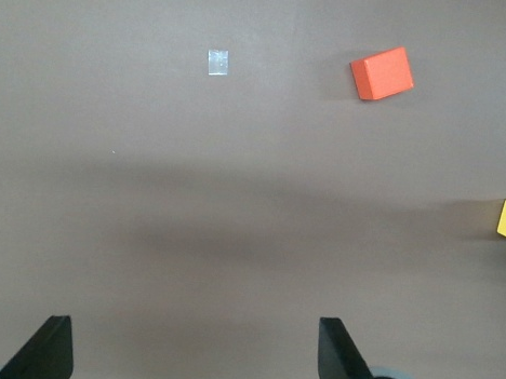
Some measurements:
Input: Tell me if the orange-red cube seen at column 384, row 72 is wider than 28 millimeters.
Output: yes
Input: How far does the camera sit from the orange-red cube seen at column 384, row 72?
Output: 0.475 meters
